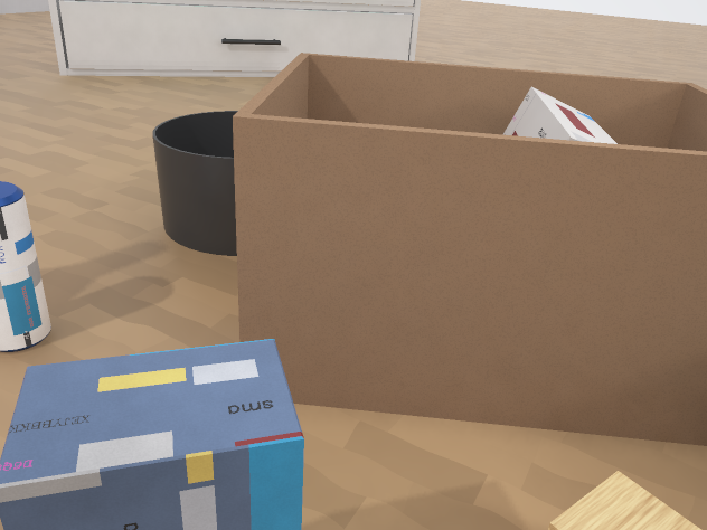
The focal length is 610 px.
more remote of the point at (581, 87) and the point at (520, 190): point at (581, 87)
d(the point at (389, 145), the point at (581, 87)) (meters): 0.307
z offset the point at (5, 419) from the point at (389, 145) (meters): 0.066
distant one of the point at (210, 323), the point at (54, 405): point at (210, 323)
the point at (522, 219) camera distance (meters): 0.385
